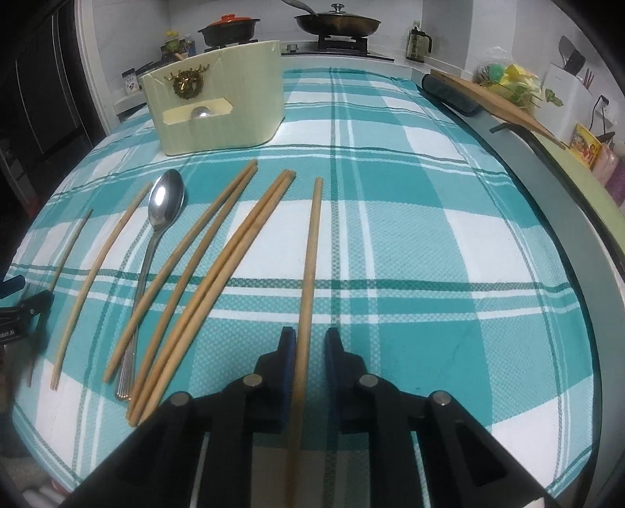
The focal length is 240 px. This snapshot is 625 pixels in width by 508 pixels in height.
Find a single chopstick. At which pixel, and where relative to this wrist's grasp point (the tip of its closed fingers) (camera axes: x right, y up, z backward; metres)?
[310,258], offset (0.000, 0.044, -0.028)

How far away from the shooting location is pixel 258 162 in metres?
0.224

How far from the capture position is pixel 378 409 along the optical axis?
0.208 ft

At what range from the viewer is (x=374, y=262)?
154 mm

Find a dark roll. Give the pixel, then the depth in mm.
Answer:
(448,94), 322 mm

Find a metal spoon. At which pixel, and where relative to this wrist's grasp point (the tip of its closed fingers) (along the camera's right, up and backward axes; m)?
[166,206], offset (-0.124, 0.092, -0.047)

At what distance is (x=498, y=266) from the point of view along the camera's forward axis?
14.9cm

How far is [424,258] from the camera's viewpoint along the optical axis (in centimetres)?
15.5

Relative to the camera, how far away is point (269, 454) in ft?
0.302

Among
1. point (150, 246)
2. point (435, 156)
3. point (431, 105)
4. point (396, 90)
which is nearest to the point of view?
point (150, 246)

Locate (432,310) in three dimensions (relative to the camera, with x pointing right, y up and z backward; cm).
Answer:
(7.7, -2.5, -13.3)

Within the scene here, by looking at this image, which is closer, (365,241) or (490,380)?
(490,380)

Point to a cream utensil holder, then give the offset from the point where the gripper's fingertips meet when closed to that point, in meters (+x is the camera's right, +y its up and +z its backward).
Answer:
[219, 105], offset (-0.097, 0.213, -0.071)

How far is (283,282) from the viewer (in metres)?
0.148

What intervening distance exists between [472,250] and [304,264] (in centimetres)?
13.3

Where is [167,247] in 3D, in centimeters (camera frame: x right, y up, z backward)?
(-11.2, 1.8, -16.7)

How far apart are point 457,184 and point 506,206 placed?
0.067 metres

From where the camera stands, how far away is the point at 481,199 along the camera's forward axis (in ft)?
0.636

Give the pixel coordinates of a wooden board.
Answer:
(504, 101)

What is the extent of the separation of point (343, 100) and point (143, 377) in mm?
459

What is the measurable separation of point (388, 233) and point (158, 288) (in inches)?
6.67
